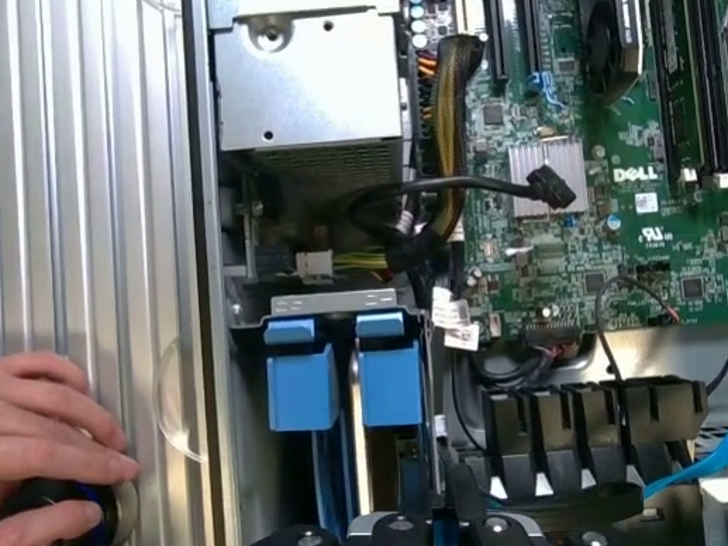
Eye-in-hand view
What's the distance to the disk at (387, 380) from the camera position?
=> The image puts the disk at (387, 380) at a depth of 20cm.
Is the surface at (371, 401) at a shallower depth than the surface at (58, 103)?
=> Yes
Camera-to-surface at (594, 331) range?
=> The distance between the lens and the surface at (594, 331) is 33cm.
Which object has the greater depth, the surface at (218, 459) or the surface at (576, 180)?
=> Measured from the camera, the farther of the surface at (218, 459) and the surface at (576, 180) is the surface at (576, 180).
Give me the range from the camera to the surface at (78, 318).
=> The image puts the surface at (78, 318) at a depth of 37cm.
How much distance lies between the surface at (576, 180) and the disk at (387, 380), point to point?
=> The distance separating the surface at (576, 180) and the disk at (387, 380) is roughly 19cm.
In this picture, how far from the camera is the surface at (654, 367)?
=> Relative to the camera, the surface at (654, 367) sits at a depth of 34cm.
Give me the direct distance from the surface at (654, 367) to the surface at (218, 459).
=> Measured in 3D, the distance from the surface at (654, 367) to the surface at (218, 459) is 28cm.
